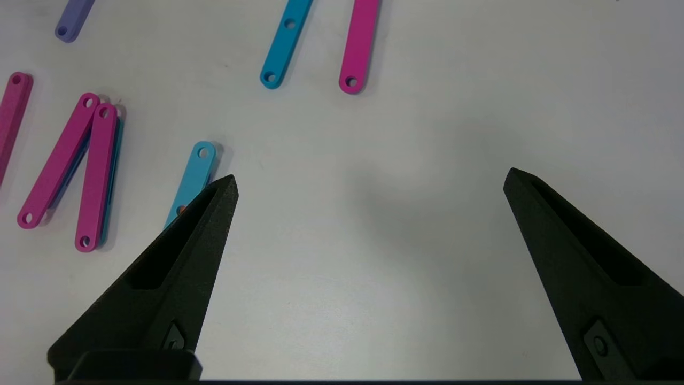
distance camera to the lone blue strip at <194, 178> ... 0.281m
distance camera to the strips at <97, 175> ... 0.293m
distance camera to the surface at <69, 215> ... 0.304m
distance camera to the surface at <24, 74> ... 0.324m
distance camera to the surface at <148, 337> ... 0.067m
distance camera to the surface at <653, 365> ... 0.065m
